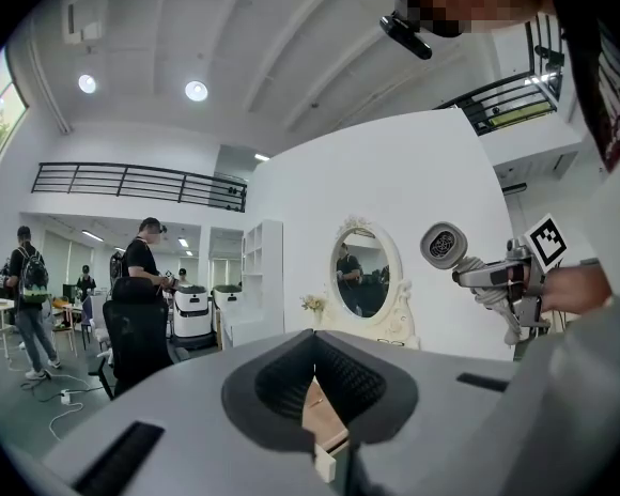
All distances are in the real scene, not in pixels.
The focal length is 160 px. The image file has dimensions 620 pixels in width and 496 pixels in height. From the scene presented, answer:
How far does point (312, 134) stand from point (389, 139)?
204.44 inches

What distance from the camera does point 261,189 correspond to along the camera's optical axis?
9.059 feet

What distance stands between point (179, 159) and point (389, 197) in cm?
458.4

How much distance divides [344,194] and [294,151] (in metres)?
1.22

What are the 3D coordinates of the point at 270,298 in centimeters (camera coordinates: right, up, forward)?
(-42.1, -54.8, 166.1)

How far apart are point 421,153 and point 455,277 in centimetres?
84.0

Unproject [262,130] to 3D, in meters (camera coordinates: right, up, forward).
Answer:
(-1.448, 3.607, 4.231)

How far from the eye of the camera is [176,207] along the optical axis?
278.4 centimetres

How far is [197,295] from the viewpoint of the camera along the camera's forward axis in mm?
2230

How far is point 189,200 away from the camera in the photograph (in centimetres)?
305.6

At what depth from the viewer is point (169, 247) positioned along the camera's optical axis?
4.26 metres

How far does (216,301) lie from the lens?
244.7 cm

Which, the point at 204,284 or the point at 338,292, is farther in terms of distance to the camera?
the point at 204,284

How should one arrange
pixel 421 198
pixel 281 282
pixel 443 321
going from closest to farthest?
1. pixel 443 321
2. pixel 421 198
3. pixel 281 282

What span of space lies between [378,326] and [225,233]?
3.96 meters

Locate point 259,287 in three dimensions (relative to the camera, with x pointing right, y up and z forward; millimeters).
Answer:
(-689, -529, 2090)

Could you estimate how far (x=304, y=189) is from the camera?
161.2cm

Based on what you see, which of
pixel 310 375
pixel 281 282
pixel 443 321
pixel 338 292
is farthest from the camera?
pixel 281 282

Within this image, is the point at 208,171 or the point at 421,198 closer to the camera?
the point at 421,198

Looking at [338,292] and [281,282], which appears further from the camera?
[281,282]

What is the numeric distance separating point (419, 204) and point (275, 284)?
1513mm

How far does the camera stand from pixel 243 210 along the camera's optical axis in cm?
369.4

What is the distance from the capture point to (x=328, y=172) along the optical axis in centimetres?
133.1
